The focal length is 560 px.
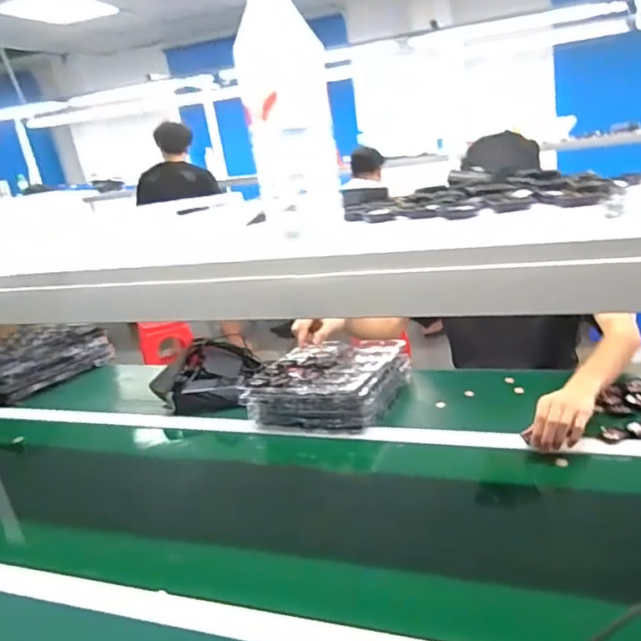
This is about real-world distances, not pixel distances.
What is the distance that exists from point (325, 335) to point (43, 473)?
2.993 feet

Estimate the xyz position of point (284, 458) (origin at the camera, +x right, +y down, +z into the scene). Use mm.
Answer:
(-67, 291, 1169)

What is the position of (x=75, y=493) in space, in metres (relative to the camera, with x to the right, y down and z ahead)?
(-0.661, 0.488, 1.644)

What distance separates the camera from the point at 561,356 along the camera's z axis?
1.39 m

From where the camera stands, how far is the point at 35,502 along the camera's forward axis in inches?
63.74

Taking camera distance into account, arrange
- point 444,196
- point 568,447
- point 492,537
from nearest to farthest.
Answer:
point 444,196 < point 568,447 < point 492,537

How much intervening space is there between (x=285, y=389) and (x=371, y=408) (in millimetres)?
179

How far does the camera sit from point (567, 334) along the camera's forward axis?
1.37 metres

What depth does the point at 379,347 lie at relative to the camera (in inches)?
48.35

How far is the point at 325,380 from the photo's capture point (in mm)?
1105

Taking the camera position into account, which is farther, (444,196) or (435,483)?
(435,483)

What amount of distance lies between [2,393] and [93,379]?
10.17 inches

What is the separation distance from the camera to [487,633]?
606 millimetres

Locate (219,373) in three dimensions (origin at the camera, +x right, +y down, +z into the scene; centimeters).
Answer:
(-21.6, 12.6, 131.0)

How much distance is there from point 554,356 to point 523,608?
912 mm

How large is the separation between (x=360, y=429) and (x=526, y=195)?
56.6 centimetres

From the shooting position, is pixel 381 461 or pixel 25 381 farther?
pixel 25 381

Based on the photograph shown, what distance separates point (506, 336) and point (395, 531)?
24.58 inches

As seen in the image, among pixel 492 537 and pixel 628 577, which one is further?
pixel 492 537

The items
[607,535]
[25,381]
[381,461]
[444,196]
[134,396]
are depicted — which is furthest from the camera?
[134,396]

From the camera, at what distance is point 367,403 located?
102.6cm

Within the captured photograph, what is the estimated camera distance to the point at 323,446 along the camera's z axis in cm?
112.4

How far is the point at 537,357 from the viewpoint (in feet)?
4.57
